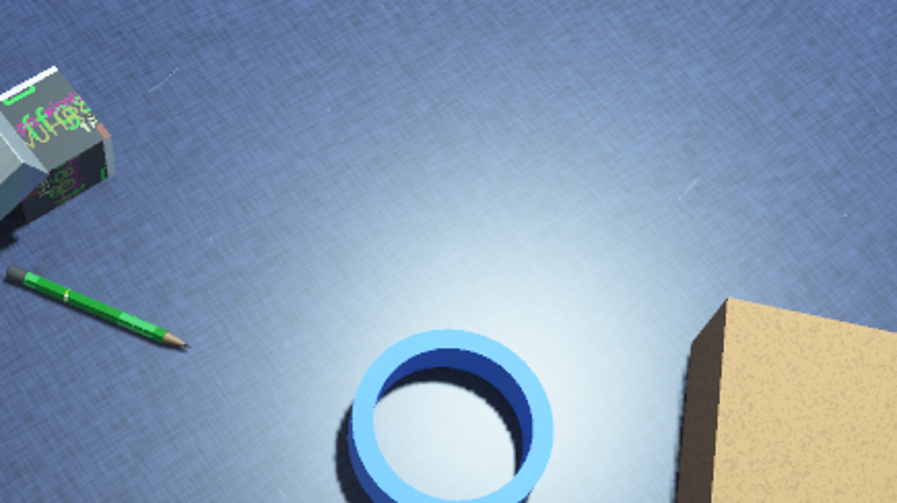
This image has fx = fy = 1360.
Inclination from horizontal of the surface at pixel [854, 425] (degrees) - 0 degrees
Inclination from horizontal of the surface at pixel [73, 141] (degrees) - 1 degree
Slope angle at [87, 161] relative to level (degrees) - 89 degrees
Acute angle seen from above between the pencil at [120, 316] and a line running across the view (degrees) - 21 degrees
